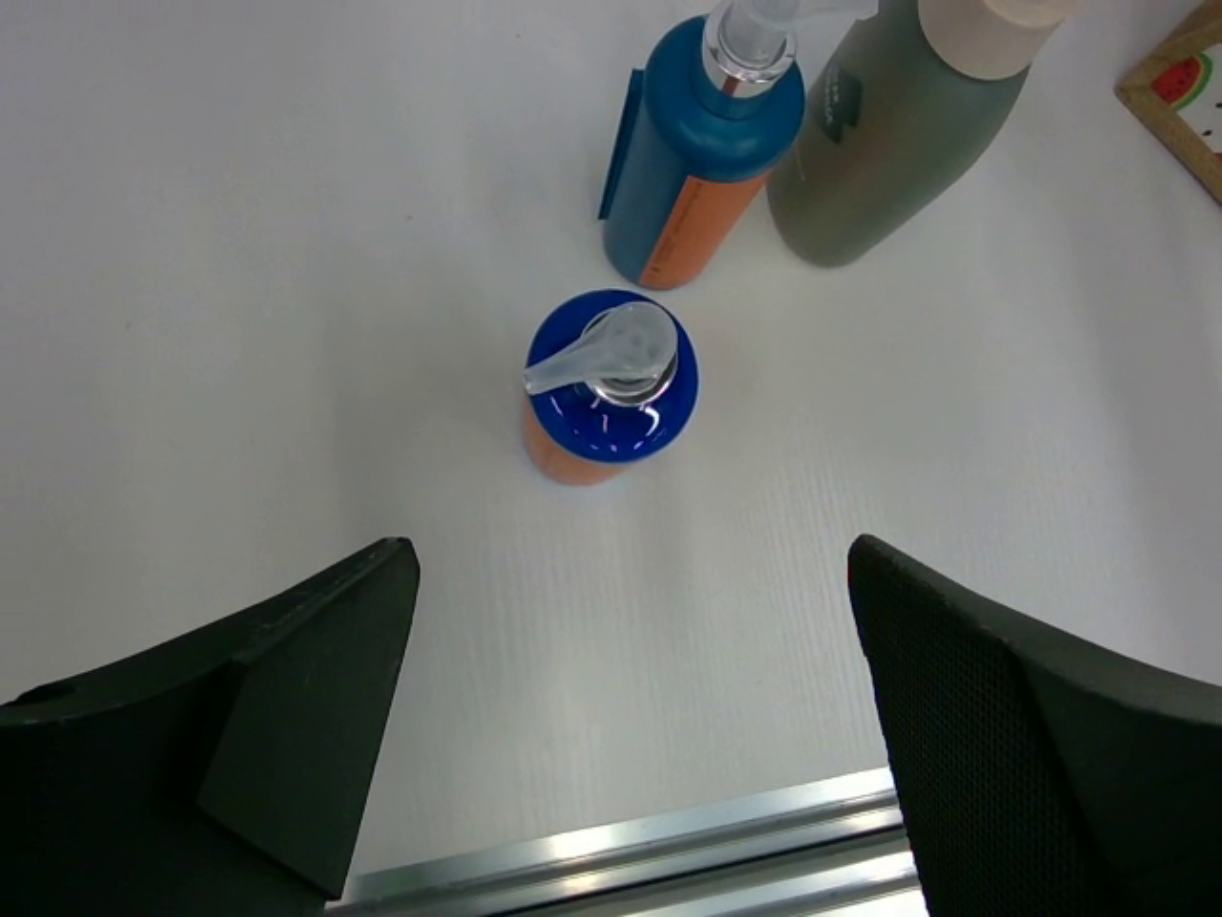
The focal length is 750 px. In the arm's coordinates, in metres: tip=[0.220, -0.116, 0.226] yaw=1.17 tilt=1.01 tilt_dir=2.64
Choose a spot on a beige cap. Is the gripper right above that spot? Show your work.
Beige cap: at (990, 39)
Spot straight below the gripper: (563, 558)
Gap right in the image: about 0.128 m
Gap up in the image: about 0.165 m
Image right, in the arm's axes = (cos(yaw), sin(yaw)) = (cos(1.17), sin(1.17)) = (0.390, 0.921)
Image up, in the arm's axes = (-sin(yaw), cos(yaw)) = (-0.921, 0.390)
Move = gap right * image right + gap up * image up = 0.128 * (0.390, 0.921) + 0.165 * (-0.921, 0.390) = (-0.102, 0.182) m
New position = tip + move = (0.220, -0.116) + (-0.102, 0.182) = (0.118, 0.066) m
Length of the move = sqrt((-0.102)^2 + 0.182^2) = 0.209 m
Lined up (within 0.02 m)? 0.209 >= 0.02, so no
